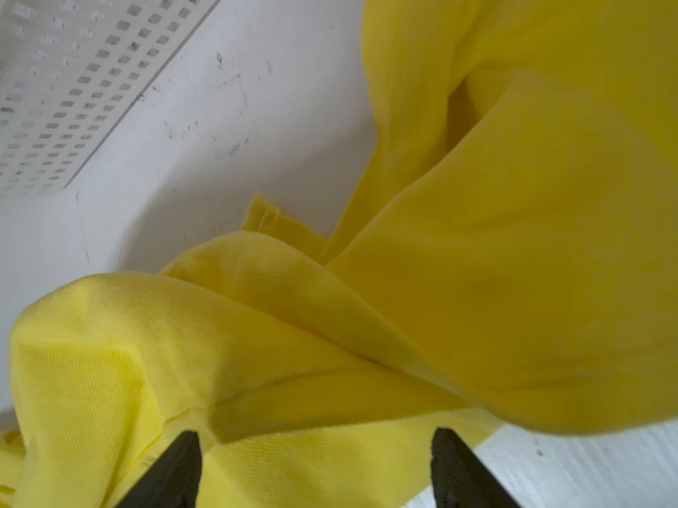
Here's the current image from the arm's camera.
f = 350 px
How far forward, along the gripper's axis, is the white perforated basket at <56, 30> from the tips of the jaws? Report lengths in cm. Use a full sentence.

The fingertips would draw level with the white perforated basket at <56, 30> after a forward move of 13.8 cm.

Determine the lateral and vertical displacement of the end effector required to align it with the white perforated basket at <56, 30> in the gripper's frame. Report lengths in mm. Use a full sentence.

To center the white perforated basket at <56, 30> on the tool axis, the gripper moves 128 mm to the left and 104 mm up.

